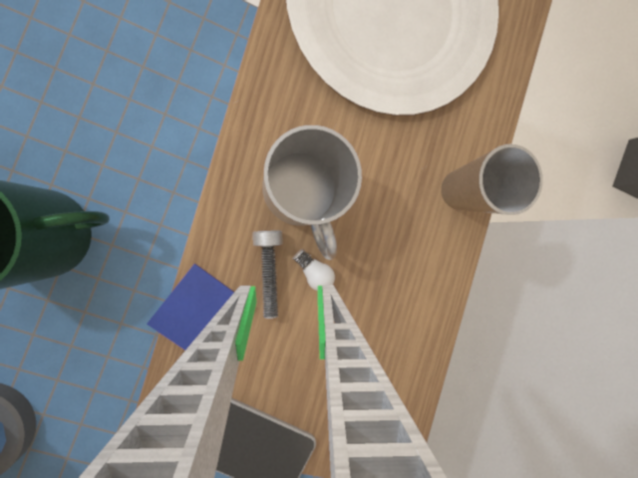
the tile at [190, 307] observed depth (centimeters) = 36.9
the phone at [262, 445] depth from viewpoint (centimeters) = 38.4
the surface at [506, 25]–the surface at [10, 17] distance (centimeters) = 53.0
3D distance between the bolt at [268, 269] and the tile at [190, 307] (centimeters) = 9.0
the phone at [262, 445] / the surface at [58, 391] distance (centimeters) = 21.4
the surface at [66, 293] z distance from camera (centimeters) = 35.7
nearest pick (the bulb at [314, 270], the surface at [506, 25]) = bulb at [314, 270]
